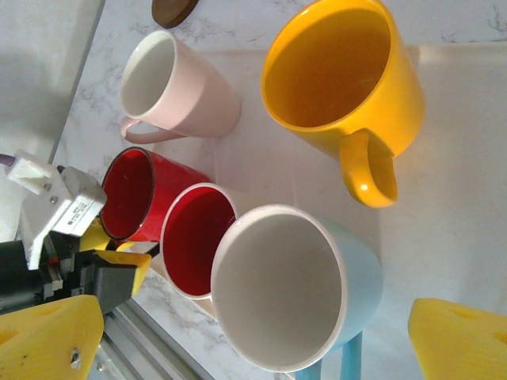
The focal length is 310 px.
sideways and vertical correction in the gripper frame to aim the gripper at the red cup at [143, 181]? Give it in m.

In the end effector's frame, pointing the fingers straight at the red cup at [143, 181] calls for a shift of 0.112 metres to the left and 0.047 metres down.

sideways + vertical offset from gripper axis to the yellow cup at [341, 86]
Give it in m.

Shift 0.068 metres to the right and 0.045 metres up.

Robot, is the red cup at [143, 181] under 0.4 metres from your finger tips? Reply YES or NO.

YES

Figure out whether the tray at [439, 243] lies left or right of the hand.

Right!

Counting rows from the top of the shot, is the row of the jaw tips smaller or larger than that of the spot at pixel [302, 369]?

The row number is smaller for the jaw tips.

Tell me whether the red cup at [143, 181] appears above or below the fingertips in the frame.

In the frame, the red cup at [143, 181] is above the fingertips.

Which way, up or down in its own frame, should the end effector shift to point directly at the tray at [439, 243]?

To aim directly at the tray at [439, 243], the end effector must shift, in its own frame, down.

